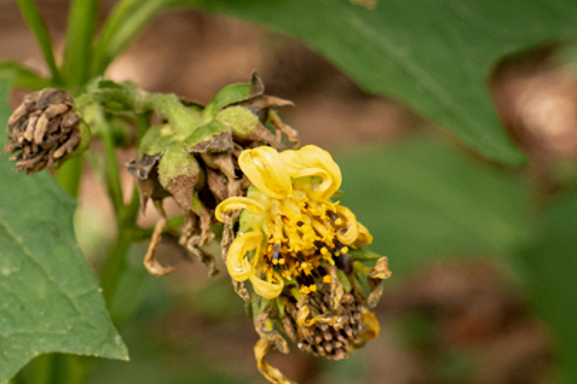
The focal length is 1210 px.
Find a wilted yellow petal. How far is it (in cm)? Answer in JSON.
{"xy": [314, 168], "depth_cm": 15.3}
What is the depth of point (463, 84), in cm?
21.3
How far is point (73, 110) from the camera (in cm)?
16.5
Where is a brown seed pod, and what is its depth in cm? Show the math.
Location: (43, 131)
Endpoints: (19, 171), (66, 91)
Span in pixels = √((66 - 19)² + (171 - 91)²) = 93 px
Physical span ≈ 1.3 cm
Depth = focal length · physical span / span in pixels = 1210 · 1.3 / 93 = 16.9 cm
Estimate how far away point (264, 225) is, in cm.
15.6
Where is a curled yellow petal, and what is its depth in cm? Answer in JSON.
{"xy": [267, 171], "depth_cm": 15.3}
